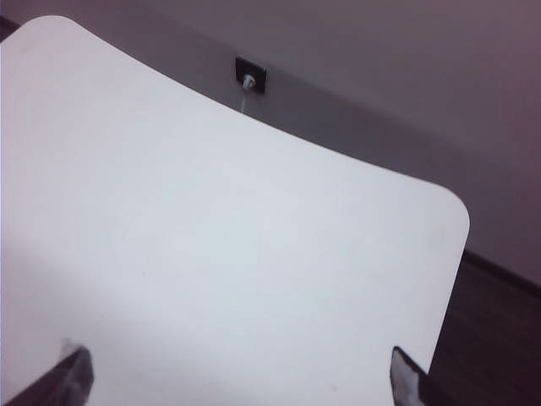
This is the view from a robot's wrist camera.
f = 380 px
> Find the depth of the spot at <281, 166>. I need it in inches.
20.8 in.
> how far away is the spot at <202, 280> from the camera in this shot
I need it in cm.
45.0 cm.
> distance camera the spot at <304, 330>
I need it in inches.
17.1 in.
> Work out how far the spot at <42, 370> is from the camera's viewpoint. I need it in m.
0.395 m.
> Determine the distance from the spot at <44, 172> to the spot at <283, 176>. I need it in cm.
30.8 cm.
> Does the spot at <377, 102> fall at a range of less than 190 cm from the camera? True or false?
True.
